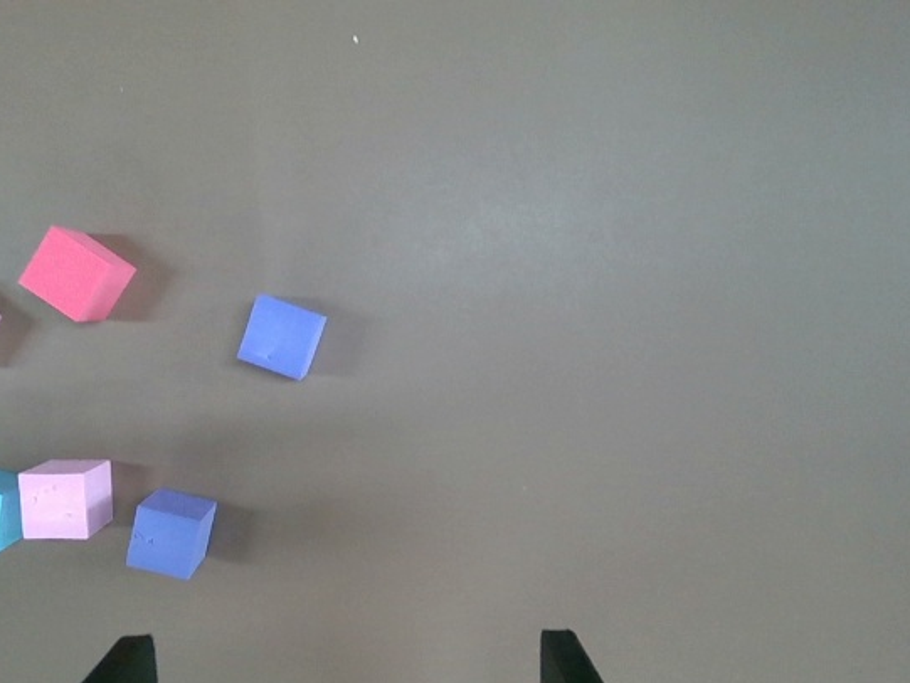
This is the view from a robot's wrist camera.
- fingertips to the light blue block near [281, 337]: left by 0.082 metres; up by 0.073 metres; forward by 0.420 metres
